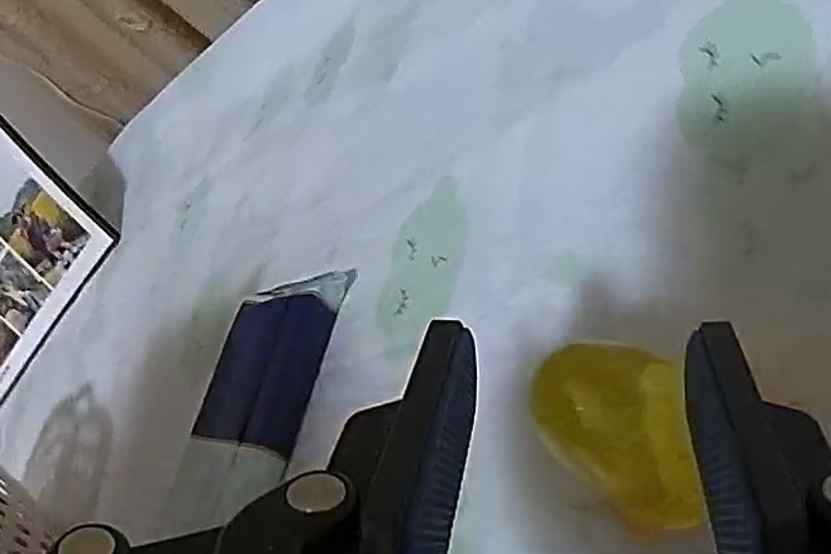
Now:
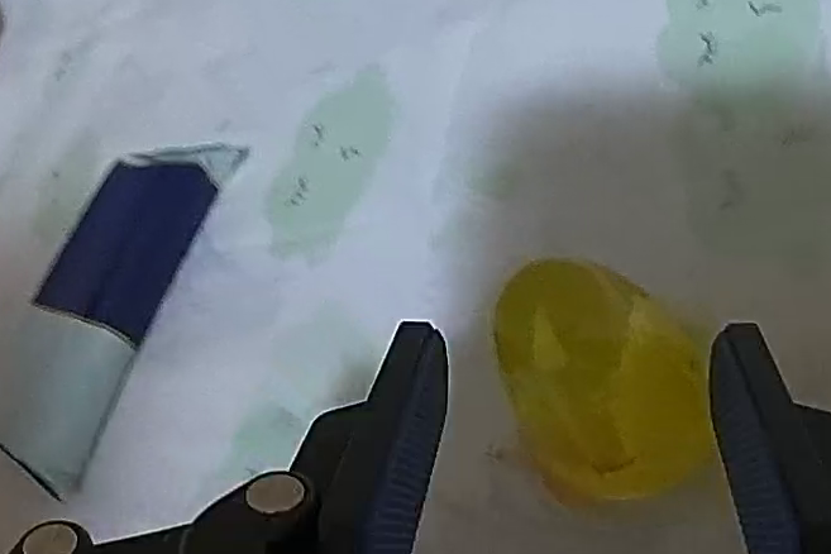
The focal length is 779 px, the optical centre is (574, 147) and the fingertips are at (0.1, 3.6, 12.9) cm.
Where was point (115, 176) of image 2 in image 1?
[244, 314]
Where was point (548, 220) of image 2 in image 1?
[603, 296]
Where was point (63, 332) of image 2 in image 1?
[222, 456]
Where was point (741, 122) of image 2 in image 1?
[753, 171]
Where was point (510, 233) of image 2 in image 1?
[576, 314]
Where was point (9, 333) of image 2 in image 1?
[175, 464]
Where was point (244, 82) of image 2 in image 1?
[343, 210]
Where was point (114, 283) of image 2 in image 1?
[259, 408]
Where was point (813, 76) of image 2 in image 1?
[812, 114]
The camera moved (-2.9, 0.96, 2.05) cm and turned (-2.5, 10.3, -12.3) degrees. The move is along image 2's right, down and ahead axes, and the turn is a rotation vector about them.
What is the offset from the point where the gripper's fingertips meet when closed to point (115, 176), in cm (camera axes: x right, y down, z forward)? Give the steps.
Same point in image 1: (244, 314)
Lens distortion: too large to triangulate
Depth by eye ≈ 23.4 cm
Right of the camera ≈ -15.7 cm
Down from the camera ≈ 1.0 cm
Offset = (right, down, depth) - fingertips = (-15.7, 1.0, 23.4) - (0.1, 3.6, 12.9) = (-15.8, -2.6, 10.5) cm
Is that point where the fingertips would close? no
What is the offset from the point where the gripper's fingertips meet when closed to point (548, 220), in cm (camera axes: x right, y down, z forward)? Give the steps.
Same point in image 1: (603, 296)
Lens distortion: small
Corrected for the turn = (603, 296) rotated by (2.5, -10.3, 12.3) degrees = (434, 251)
Shift in x = 434 - 548 = -114 px
Pixels from centre = 434 - 574 = -140 px
Depth = (focal length × move right - pixels from centre × move ahead) / shift = (779 × (-2.9) - (-140) × 2.05) / (-114) = (-2259.1 - (-287)) / (-114) = -1972.1 / (-114) = 17.3 cm
Right of the camera = (x - centre x) × depth / focal length = (548 - 574) × 17.3 / 779 = -0.6 cm
Down from the camera = (y - centre y) × depth / focal length = (220 - 147) × 17.3 / 779 = 1.6 cm
Offset = (right, down, depth) - fingertips = (-0.6, 1.6, 17.3) - (0.1, 3.6, 12.9) = (-0.7, -2.0, 4.4) cm
Is that point where the fingertips would close? no
